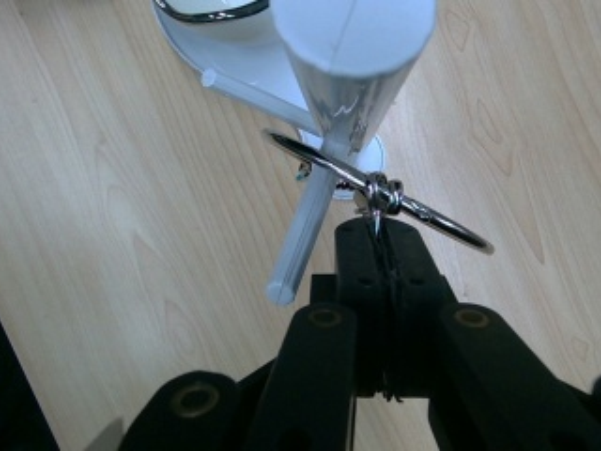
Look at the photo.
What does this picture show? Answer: A black gripper holds a shiny metal ring beside a white stand with slanted pegs, above a light wood-grain surface.
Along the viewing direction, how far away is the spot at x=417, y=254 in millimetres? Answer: 90
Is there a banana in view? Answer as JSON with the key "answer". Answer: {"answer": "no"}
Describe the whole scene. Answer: Seen from above, a black gripper reaches in from the bottom and grips a shiny silver ring. Just beyond it is a white stand with a round top and light-coloured pegs sticking out. The stand is on a pale wood-grain surface, and part of another metal ring shows at the top edge.
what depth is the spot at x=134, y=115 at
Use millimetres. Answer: 315
